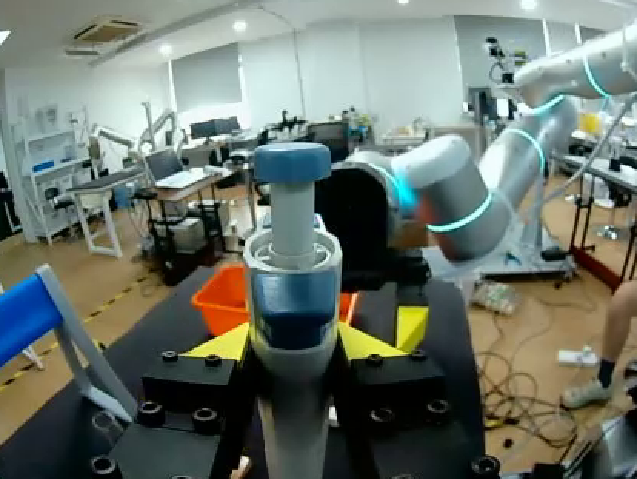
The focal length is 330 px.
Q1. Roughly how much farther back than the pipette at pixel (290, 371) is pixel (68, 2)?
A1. roughly 1.6 m

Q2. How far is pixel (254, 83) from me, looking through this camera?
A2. roughly 5.1 m

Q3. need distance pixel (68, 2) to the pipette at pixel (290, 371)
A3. roughly 3.6 m

